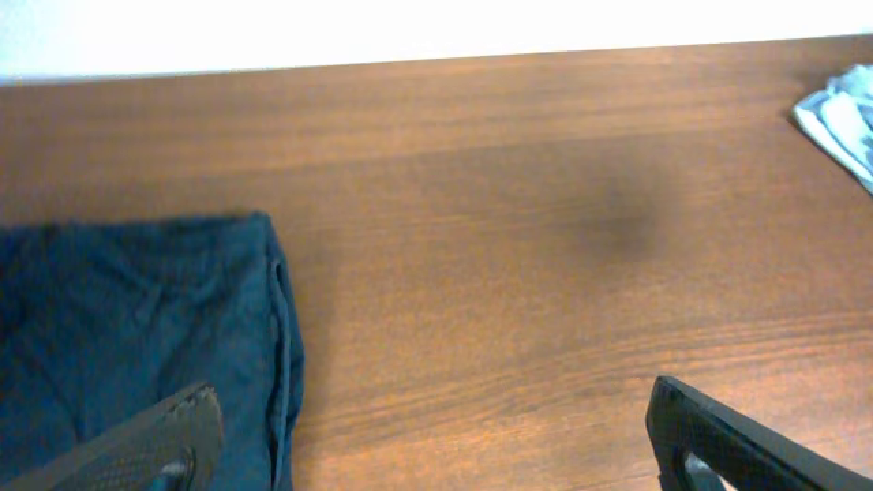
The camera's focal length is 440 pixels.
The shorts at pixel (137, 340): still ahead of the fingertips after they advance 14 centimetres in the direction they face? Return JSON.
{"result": true}

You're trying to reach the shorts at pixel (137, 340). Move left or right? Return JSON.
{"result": "left"}

